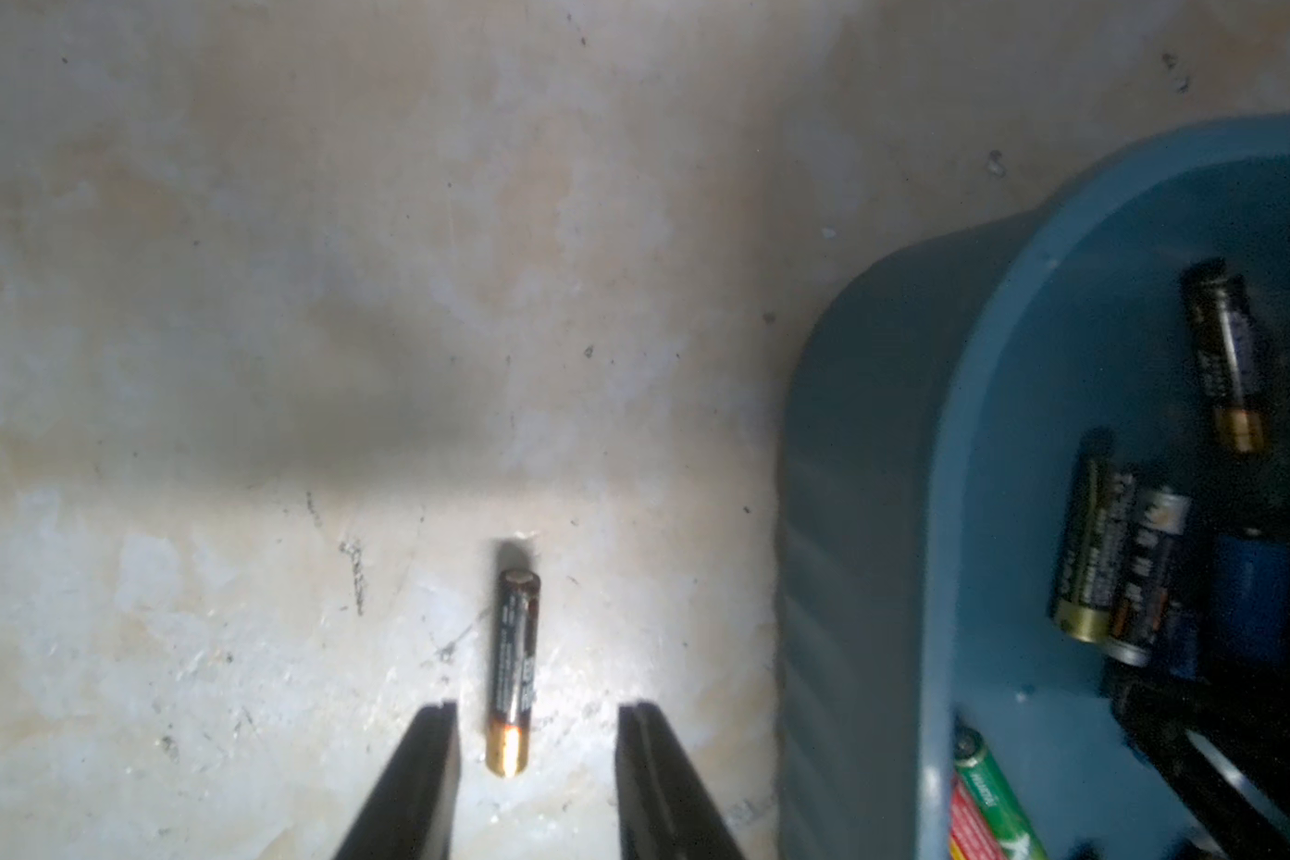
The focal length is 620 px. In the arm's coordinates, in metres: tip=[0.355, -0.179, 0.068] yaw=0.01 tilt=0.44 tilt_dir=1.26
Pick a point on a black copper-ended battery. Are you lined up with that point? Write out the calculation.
Black copper-ended battery: at (516, 585)
Spot straight below the gripper: (526, 611)
Offset right in the picture ≈ -0.002 m
Offset up in the picture ≈ 0.006 m
Picture right, in the arm's axes = (cos(yaw), sin(yaw)) = (cos(0.01), sin(0.01)) = (1.000, 0.010)
Picture up, in the arm's axes = (-sin(yaw), cos(yaw)) = (-0.010, 1.000)
Move = offset right × picture right + offset up × picture up = -0.002 × (1.000, 0.010) + 0.006 × (-0.010, 1.000) = (-0.002, 0.006) m
Goal = tip + move = (0.355, -0.179) + (-0.002, 0.006) = (0.353, -0.173) m
Length of the move = √((-0.002)² + 0.006²) = 0.006 m
Lined up (within 0.02 m)? 0.006 < 0.02, so yes
